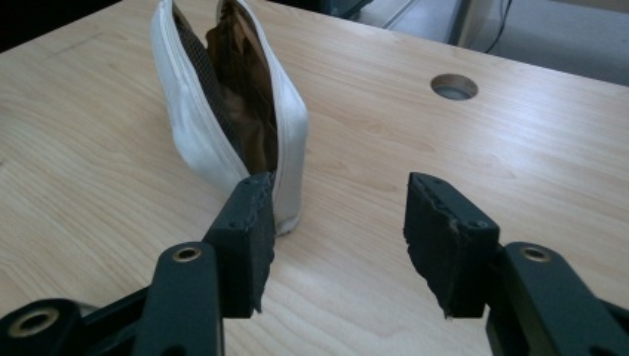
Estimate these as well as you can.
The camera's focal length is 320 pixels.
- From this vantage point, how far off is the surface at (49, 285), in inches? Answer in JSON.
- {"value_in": 8.8}
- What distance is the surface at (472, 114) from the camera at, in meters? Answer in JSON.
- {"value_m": 0.318}
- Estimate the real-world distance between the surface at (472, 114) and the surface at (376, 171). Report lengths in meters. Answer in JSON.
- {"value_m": 0.125}
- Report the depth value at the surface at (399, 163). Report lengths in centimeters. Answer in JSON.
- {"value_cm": 28.1}
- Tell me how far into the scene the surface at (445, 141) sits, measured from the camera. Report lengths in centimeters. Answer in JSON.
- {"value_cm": 29.7}
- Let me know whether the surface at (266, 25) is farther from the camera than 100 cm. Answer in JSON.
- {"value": false}
